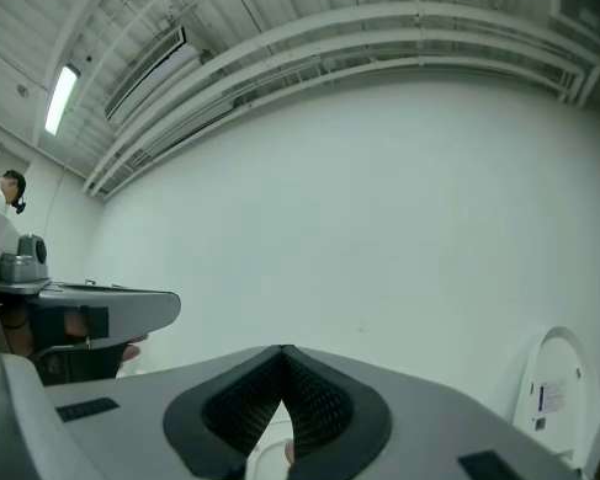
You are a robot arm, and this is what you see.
Q: does the spot at (346, 389) sit further than 0.03 metres away from the lens
A: yes
Q: What's the distance to the spot at (304, 90) from the camera position, in meters?
A: 1.336 metres
Q: Check whether the spot at (437, 277) lies at a greater depth than the spot at (189, 339).
A: no
Q: How far does the camera sit from the spot at (115, 334), in meters?
A: 0.075 metres
Q: The spot at (437, 277) is how far from the spot at (111, 249), in meters?
A: 2.785 metres
Q: distance from camera to the spot at (339, 270), in meters?
A: 0.691 metres
Q: For this image, determine the depth of the spot at (111, 249). (Unit: meters)
A: 1.518 metres
